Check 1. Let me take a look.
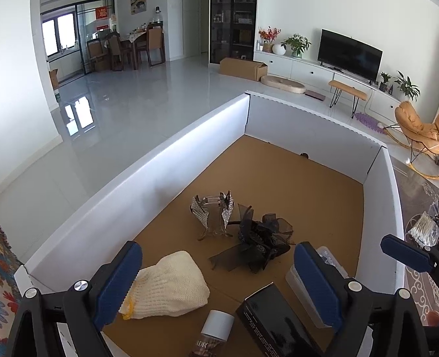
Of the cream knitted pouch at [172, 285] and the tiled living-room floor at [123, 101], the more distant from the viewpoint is the tiled living-room floor.
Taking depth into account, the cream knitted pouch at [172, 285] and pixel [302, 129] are 34.5 centimeters apart.
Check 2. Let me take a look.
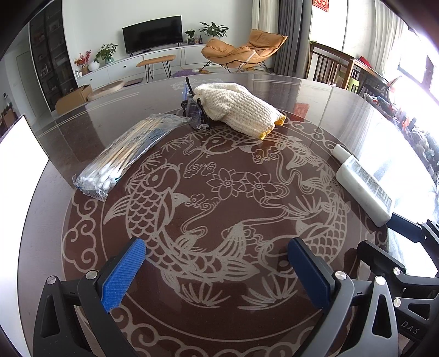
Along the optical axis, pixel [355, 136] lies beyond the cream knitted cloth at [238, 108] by 4.0 centimeters.
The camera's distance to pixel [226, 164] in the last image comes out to 16.1 centimeters.
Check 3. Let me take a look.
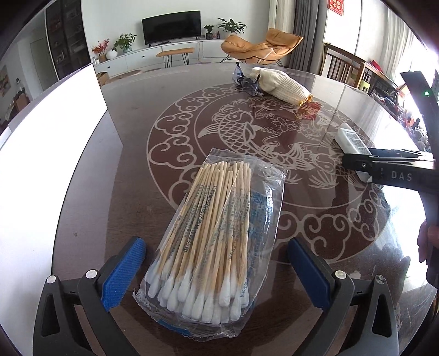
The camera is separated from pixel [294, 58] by 177.8 centimeters.
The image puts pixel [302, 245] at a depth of 9.3 centimeters.
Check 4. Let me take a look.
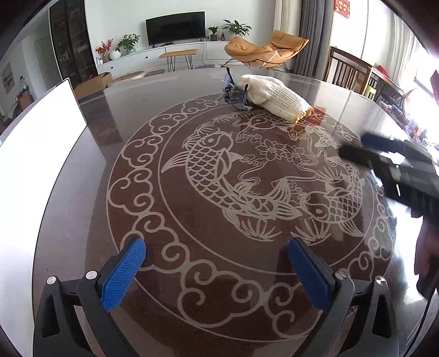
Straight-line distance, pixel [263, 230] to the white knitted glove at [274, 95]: 18.0 centimeters.
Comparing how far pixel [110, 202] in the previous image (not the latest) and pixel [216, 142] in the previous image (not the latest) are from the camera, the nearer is pixel [110, 202] in the previous image (not the latest).
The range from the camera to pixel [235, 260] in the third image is 9.0 centimeters.
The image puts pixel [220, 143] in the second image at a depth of 17.9 centimeters.
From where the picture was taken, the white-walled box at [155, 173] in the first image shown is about 24.1 centimeters away.
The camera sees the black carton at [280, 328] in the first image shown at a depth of 12.8 centimeters.
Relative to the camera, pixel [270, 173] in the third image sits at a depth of 13.8 centimeters.
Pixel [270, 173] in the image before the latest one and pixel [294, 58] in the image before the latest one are 285.3 centimeters apart.
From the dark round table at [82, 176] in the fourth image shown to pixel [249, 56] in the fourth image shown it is 176.9 centimeters.
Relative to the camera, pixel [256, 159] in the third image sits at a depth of 15.2 centimeters.
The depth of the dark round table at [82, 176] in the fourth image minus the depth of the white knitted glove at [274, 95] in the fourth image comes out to -3.7 centimeters.
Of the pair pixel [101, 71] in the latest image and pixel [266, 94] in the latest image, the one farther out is pixel [101, 71] in the latest image.
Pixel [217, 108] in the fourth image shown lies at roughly 22.4 centimeters from the camera.
